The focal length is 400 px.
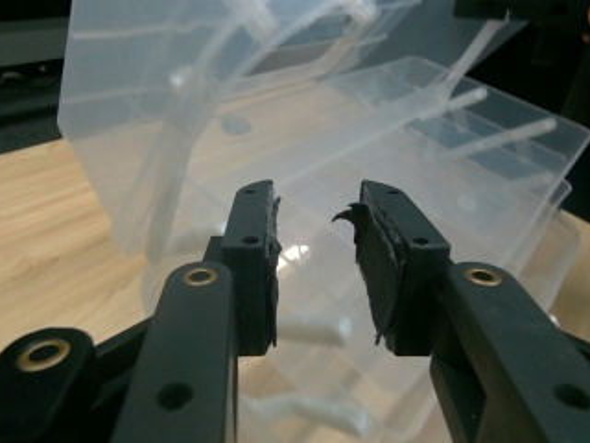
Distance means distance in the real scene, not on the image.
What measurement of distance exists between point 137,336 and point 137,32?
119mm

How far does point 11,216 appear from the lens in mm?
372

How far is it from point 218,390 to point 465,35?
381 millimetres

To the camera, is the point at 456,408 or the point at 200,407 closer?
the point at 200,407

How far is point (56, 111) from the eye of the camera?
168.4cm

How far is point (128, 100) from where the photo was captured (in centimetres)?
15.9

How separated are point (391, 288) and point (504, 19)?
1.039ft

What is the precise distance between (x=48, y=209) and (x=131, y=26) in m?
0.311

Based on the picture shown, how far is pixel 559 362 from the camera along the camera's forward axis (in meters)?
0.055

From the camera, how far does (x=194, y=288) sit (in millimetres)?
69

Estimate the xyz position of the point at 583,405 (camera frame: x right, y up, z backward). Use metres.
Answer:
(0.037, -0.023, -0.051)

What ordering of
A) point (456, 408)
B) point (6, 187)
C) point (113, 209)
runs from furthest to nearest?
point (6, 187) → point (113, 209) → point (456, 408)

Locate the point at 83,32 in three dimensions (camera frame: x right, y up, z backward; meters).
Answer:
(-0.087, 0.078, -0.162)

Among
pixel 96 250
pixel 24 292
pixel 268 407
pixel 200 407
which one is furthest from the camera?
pixel 96 250

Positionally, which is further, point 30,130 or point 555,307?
point 30,130

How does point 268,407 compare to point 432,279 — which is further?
point 268,407

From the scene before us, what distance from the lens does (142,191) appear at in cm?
17.3

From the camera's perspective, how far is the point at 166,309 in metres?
0.064

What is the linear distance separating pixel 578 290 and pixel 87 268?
1.637 feet

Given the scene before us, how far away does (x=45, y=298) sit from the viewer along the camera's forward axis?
31.7cm

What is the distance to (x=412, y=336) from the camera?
88 millimetres

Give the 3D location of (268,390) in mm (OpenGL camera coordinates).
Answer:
(-20, -124, -293)

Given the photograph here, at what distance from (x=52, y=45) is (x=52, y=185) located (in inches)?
57.16
